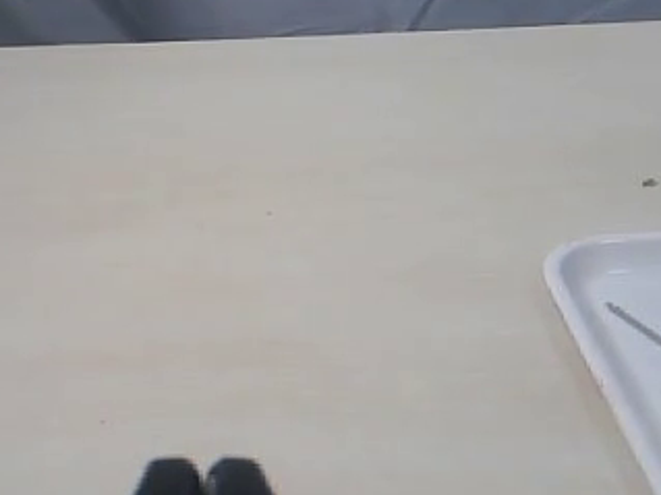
Point to the tray, then give the depth in inches. Answer: [614, 355], 15.9 in
